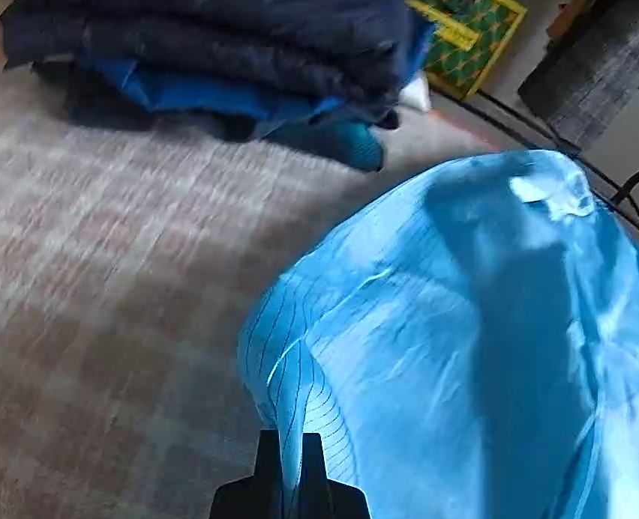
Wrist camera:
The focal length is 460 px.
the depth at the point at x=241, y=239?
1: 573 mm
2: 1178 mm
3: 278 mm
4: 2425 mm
3: 278 mm

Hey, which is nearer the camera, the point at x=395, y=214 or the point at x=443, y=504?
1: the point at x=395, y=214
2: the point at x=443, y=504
2: the point at x=443, y=504

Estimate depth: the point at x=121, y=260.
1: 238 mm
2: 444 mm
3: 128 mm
1: 238 mm

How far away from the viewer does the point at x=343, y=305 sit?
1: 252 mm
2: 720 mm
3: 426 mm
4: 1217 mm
1: 252 mm

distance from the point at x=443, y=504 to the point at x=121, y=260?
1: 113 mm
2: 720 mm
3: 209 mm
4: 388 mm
3: 209 mm

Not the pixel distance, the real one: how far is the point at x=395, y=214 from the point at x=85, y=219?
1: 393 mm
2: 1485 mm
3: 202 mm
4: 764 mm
3: 202 mm

